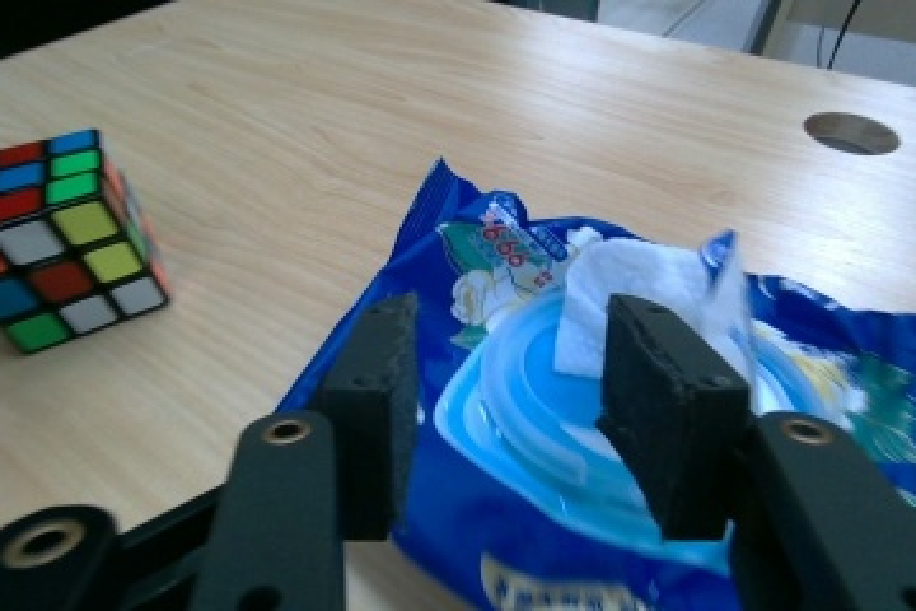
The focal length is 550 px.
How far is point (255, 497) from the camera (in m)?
0.057
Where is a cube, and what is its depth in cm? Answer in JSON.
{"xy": [41, 248], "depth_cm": 19.2}
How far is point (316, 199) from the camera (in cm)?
28.3
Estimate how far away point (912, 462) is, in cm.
15.6
